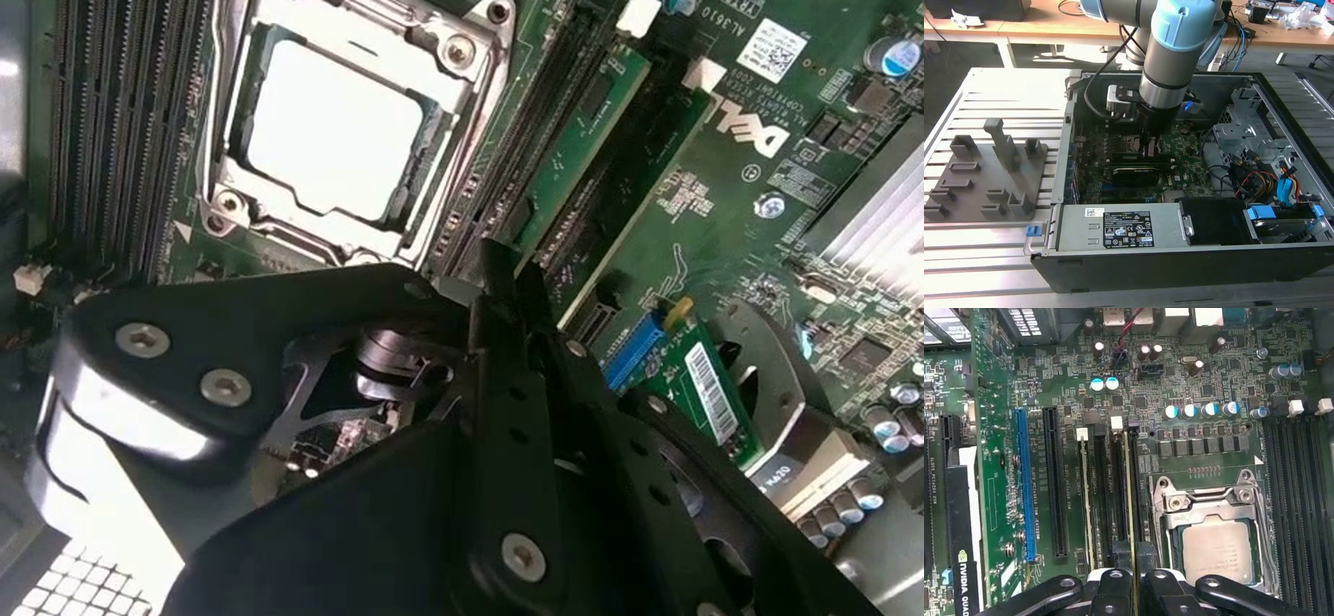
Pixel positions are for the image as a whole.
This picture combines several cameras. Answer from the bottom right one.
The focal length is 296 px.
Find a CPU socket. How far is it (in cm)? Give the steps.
Position in the image: (1214, 541)
Opposite edges: (1157, 541), (1268, 531)
Size in pixels = sqrt((1268 - 1157)**2 + (541 - 531)**2) = 111 px
Physical size ~ 7.4 cm
Distance = focal length * physical size / size in pixels = 296 * 7.4 / 111 = 19.7 cm
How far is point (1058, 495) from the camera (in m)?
0.18
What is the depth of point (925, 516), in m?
0.17
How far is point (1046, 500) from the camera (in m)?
0.18
